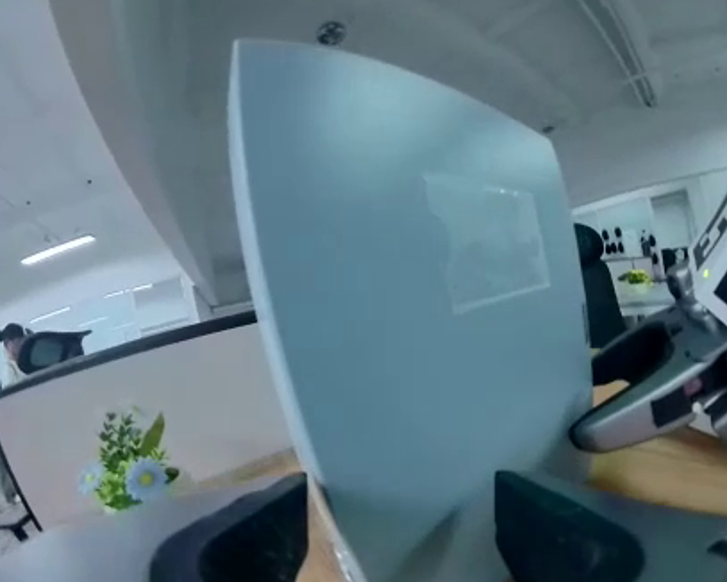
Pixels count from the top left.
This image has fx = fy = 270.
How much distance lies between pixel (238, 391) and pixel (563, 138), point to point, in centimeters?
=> approx. 540.7 centimeters
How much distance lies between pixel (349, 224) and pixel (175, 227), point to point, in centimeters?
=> approx. 293.8 centimeters
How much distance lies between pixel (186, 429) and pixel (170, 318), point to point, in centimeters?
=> approx. 482.5 centimeters
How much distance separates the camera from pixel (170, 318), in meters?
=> approx. 4.164 meters
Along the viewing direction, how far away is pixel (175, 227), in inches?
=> approx. 93.1 inches
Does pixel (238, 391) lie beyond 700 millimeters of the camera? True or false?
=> false
